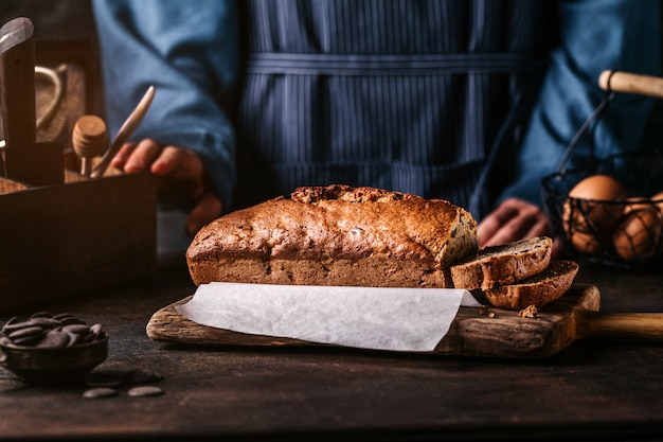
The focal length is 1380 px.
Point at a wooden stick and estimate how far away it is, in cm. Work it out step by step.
Position in the image: (125, 131)
Edges: (94, 177), (154, 87)
Size in the image = √((154 − 94)² + (177 − 87)²) = 108 px
Real size ≈ 9.5 cm
Distance = focal length × real size ÷ size in the image = 1380 × 9.5 ÷ 108 = 121.4 cm
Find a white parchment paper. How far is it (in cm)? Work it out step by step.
Position in the image: (330, 314)
Edges: (176, 307), (479, 305)
Size in the image = √((479 − 176)² + (307 − 305)²) = 303 px
Real size ≈ 21.6 cm
Distance = focal length × real size ÷ size in the image = 1380 × 21.6 ÷ 303 = 98.4 cm
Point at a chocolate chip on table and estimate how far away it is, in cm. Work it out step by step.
Position in the image: (142, 376)
Edges: (124, 378), (162, 376)
Size in the image = √((162 − 124)² + (378 − 376)²) = 38 px
Real size ≈ 2.6 cm
Distance = focal length × real size ÷ size in the image = 1380 × 2.6 ÷ 38 = 94.4 cm
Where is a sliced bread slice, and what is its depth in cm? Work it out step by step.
Position in the image: (503, 264)
Edges: (452, 280), (551, 249)
Size in the image = √((551 − 452)² + (280 − 249)²) = 104 px
Real size ≈ 7.5 cm
Distance = focal length × real size ÷ size in the image = 1380 × 7.5 ÷ 104 = 99.5 cm
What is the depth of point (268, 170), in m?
1.580
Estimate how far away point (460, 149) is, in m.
1.580
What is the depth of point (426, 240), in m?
1.023
